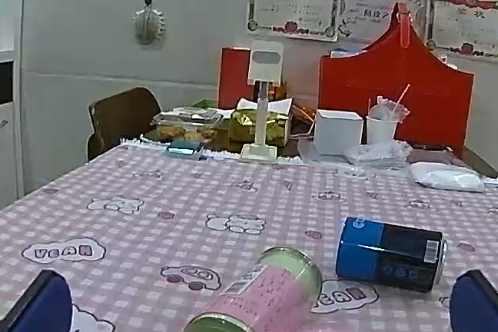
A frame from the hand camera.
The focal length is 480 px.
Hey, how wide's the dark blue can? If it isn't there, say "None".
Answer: Roughly 6.5 cm
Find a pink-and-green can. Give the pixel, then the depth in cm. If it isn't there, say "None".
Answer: 250,320, 31.0 cm
